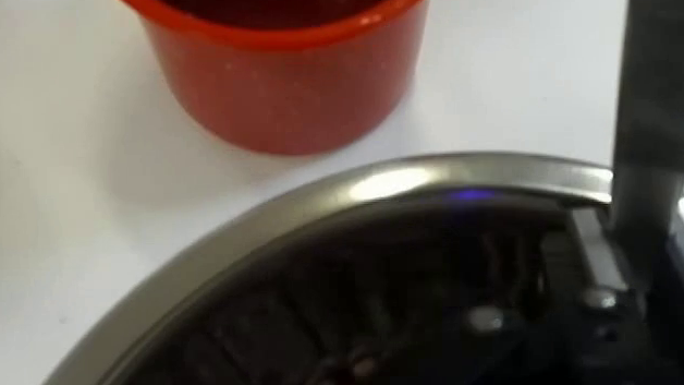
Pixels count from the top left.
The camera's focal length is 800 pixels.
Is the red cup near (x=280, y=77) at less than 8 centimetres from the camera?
no
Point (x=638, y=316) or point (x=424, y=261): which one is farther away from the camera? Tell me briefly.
Point (x=424, y=261) is further away.
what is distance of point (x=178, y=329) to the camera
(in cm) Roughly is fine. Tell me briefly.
Roughly 17 centimetres.
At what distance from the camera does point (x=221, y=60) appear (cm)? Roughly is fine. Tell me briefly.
That's 18 centimetres.
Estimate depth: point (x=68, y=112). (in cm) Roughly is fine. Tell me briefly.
Close to 27 centimetres.
